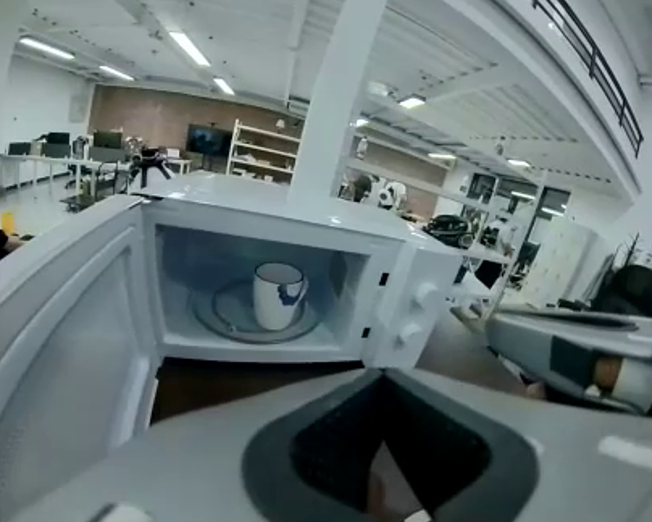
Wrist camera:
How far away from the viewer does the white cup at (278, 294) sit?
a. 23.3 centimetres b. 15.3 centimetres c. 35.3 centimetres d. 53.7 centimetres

c. 35.3 centimetres

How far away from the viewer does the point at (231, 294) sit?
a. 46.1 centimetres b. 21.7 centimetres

a. 46.1 centimetres

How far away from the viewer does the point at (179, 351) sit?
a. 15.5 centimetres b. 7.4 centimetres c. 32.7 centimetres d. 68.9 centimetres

c. 32.7 centimetres

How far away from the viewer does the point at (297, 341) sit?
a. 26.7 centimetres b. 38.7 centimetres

b. 38.7 centimetres

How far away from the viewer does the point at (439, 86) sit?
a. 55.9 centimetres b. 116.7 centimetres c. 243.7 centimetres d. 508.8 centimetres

c. 243.7 centimetres

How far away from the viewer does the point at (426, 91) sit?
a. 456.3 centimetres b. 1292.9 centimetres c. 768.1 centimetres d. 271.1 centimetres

d. 271.1 centimetres

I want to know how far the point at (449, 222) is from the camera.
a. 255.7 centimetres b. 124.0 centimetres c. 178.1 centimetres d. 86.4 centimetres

c. 178.1 centimetres

